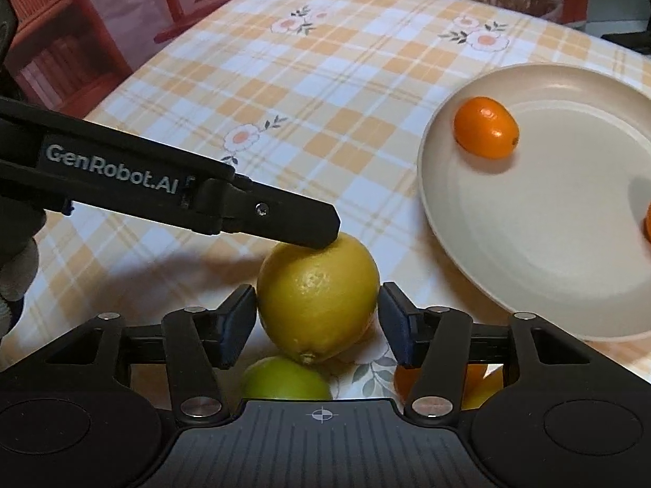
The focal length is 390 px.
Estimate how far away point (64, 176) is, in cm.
7.9
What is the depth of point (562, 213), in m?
0.192
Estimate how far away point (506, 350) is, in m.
0.080
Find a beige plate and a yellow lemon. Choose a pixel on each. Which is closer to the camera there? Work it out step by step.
Beige plate: pixel (544, 227), depth ≈ 19.1 cm
Yellow lemon: pixel (316, 298), depth ≈ 13.1 cm
Comparison: 13.1 < 19.1
Closer: yellow lemon
